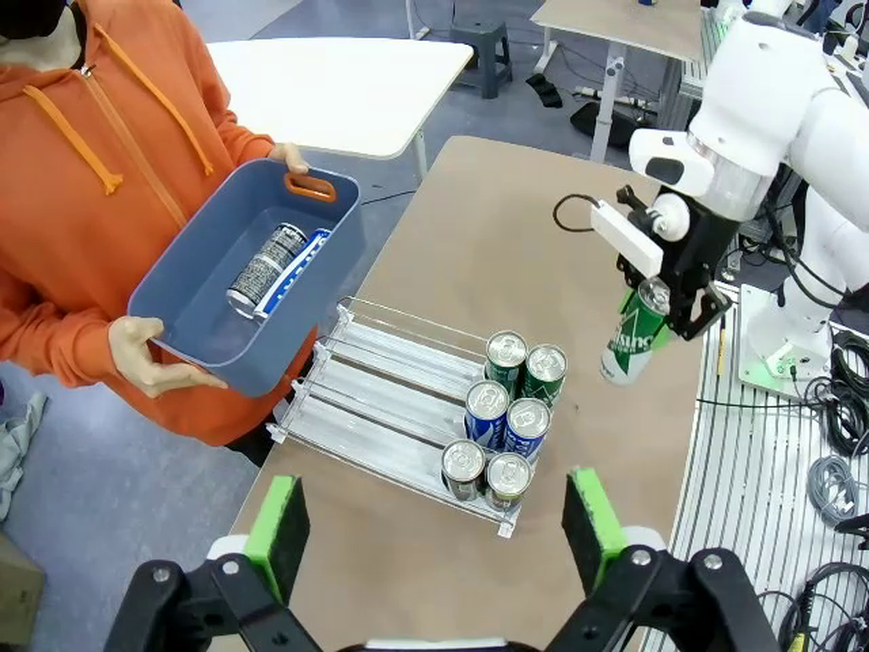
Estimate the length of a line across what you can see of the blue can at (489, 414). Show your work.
True span ~ 4.8 cm
Endpoints: (466, 412), (506, 417)
Apparent span = sqrt((506 - 466)**2 + (417 - 412)**2) = 40 px
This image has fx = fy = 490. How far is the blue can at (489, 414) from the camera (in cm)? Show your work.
Distance from the camera = focal length * true span / apparent span = 490 * 4.8 / 40 = 58.8 cm
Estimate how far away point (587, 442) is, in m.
0.677
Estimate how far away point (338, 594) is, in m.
0.585
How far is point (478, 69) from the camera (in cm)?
261.4
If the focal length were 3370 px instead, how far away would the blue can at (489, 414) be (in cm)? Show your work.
Distance from the camera = focal length * true span / apparent span = 3370 * 4.8 / 40 = 404.4 cm
